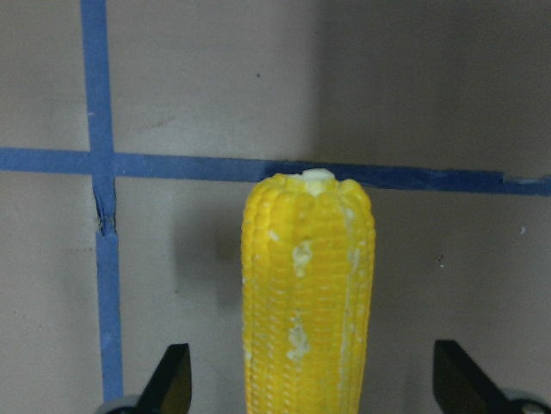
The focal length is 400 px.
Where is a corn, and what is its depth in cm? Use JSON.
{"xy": [308, 232], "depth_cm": 13.2}
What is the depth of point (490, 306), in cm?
19.1
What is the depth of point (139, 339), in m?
0.189
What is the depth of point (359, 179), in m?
0.174
